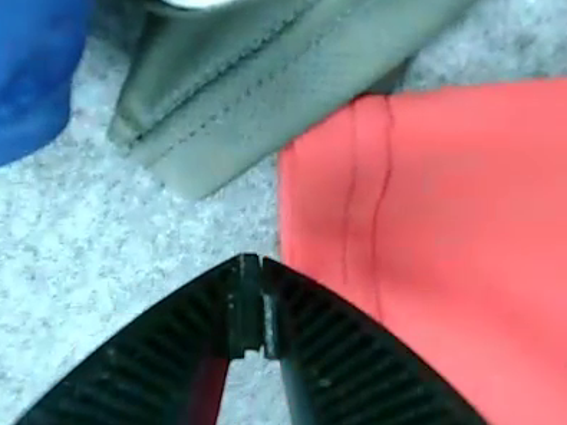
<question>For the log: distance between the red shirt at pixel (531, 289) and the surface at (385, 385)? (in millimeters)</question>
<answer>They're about 58 mm apart.</answer>
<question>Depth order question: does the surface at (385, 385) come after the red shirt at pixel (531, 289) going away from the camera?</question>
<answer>No.</answer>
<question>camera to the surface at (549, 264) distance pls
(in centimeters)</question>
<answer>Around 13 cm.</answer>
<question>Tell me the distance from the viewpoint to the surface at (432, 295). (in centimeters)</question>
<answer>14 cm.</answer>
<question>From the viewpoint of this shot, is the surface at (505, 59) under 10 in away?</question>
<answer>Yes.</answer>
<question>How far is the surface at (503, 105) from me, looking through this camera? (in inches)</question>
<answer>It's roughly 5 in from the lens.</answer>
